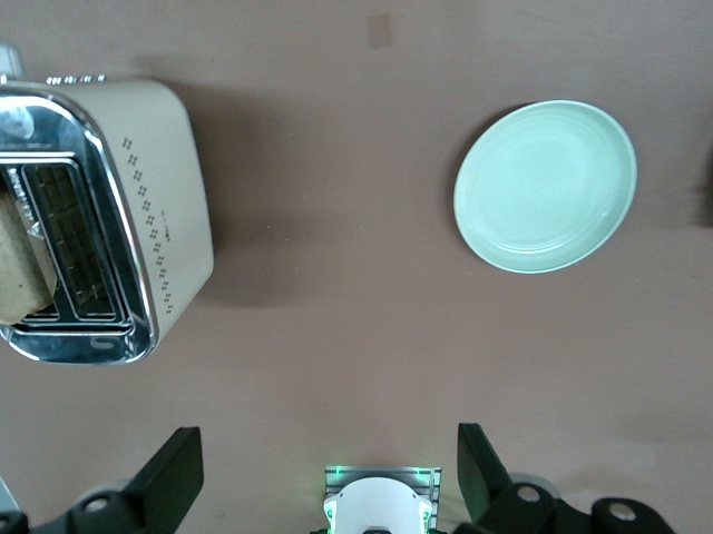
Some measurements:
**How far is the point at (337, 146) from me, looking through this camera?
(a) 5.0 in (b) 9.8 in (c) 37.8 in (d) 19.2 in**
d

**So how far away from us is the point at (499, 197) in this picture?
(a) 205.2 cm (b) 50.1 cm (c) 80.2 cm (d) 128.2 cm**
b

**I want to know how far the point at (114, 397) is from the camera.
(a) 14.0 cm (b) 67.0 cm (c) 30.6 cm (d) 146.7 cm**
b

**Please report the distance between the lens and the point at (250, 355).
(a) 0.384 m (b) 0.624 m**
b

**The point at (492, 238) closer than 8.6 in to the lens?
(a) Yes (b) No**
b

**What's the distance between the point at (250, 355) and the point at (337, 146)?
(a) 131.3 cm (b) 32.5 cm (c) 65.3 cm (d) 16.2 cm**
b

